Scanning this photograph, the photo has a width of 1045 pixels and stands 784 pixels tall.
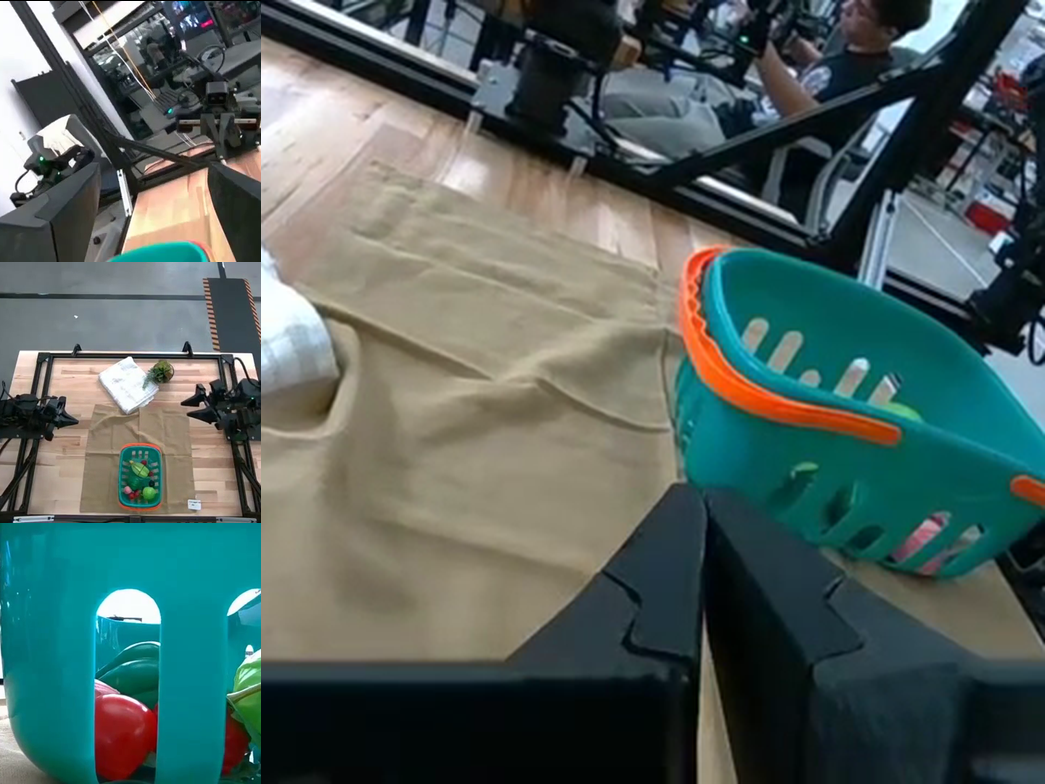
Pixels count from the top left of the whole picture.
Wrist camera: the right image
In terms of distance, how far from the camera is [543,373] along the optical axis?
0.396m

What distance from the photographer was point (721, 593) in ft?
0.285

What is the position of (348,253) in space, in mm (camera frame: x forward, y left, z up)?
(419, 181, 82)

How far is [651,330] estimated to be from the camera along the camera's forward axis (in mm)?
494

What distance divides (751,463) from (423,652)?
0.561ft

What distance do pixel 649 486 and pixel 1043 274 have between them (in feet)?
2.264

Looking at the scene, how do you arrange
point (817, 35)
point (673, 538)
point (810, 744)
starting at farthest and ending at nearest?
point (817, 35) > point (673, 538) > point (810, 744)

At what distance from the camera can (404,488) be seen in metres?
0.293

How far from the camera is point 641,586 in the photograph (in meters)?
0.071

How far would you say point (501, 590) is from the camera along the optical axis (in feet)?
0.904

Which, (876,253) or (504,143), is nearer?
(504,143)

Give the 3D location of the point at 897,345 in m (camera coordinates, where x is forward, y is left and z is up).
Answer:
(0.469, -0.162, 0.031)

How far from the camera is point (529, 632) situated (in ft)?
0.876

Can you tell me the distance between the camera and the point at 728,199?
80.6 cm

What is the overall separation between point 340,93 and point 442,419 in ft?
1.403

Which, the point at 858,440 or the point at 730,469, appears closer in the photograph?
the point at 858,440

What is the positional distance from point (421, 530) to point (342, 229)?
242 millimetres

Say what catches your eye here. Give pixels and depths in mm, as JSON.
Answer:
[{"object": "basket", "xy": [863, 436], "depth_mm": 312}]
